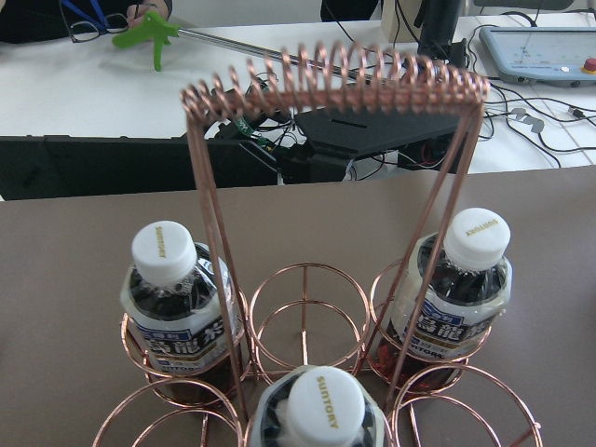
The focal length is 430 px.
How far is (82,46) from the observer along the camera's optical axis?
103.0 centimetres

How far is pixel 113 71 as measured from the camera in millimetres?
956

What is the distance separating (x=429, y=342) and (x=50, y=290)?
15.21 inches

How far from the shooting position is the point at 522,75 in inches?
34.51

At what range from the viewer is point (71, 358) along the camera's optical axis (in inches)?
16.03

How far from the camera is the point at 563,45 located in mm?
955

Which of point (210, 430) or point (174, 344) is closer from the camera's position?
point (174, 344)

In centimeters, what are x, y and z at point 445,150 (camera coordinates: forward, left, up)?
(66.1, -22.4, 11.5)

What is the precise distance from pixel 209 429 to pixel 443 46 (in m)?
0.753

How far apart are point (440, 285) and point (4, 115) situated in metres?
0.928

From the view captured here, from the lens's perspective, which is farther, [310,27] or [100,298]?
[310,27]

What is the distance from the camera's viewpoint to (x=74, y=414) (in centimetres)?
37.4

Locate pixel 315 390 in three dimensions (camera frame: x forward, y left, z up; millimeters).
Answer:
(183, -7, -69)

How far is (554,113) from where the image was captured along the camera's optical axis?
2.744ft

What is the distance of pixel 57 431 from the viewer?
0.365 metres

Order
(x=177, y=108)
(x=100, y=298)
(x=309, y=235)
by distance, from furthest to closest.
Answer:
(x=177, y=108) > (x=309, y=235) > (x=100, y=298)

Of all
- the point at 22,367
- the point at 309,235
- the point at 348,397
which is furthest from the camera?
the point at 309,235

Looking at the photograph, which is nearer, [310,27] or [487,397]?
[487,397]

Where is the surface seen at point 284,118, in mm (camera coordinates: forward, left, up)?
(727, 24, 180)

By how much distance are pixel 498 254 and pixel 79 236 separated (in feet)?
1.486

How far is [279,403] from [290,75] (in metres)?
0.148

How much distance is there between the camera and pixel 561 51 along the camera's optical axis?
93.7 centimetres

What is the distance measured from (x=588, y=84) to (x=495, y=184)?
528mm
